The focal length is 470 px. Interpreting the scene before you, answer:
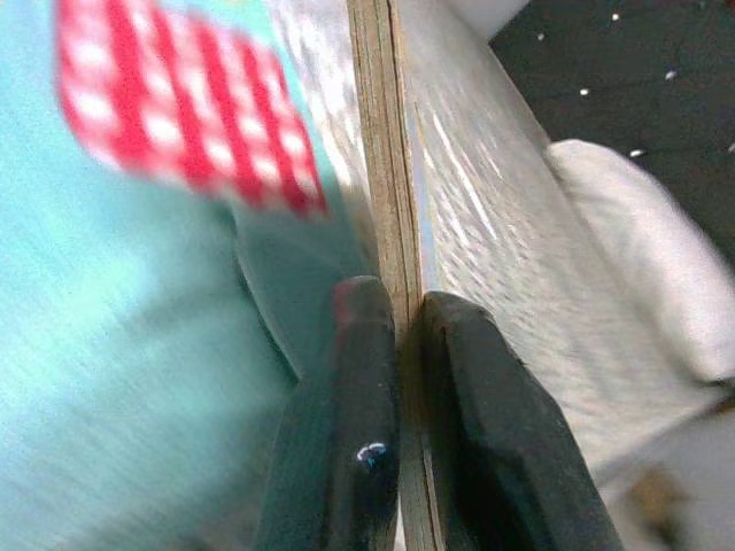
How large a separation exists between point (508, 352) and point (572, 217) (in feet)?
3.020

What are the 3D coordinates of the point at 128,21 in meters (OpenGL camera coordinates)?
(-0.105, 0.110, -0.201)

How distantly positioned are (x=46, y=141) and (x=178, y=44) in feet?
0.349

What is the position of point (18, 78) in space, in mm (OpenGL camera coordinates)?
(-108, 60, -143)

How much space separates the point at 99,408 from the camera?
4.10 inches

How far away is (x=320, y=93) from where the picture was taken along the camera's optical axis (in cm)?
31.7

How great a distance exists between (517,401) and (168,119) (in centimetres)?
17.9

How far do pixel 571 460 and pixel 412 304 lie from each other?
43 mm

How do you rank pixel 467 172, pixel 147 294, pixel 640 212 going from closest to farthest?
pixel 147 294, pixel 467 172, pixel 640 212

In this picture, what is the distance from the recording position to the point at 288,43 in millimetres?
319

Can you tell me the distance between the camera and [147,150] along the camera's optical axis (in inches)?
6.68

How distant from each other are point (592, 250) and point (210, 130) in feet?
2.700

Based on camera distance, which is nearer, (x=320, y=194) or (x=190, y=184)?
(x=190, y=184)

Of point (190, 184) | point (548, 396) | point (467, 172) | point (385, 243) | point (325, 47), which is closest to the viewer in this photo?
point (548, 396)

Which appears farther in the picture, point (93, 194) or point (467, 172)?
point (467, 172)

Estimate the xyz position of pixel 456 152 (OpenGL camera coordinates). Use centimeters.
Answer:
(9.8, 14.3, -54.1)

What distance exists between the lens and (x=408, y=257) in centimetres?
9.8

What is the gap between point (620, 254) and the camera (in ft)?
3.379

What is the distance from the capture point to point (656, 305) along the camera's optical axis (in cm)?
96.8

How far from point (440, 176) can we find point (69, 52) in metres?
0.340

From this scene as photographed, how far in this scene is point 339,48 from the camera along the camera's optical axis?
0.389 m

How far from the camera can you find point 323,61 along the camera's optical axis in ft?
1.148

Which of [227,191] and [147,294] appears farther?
[227,191]
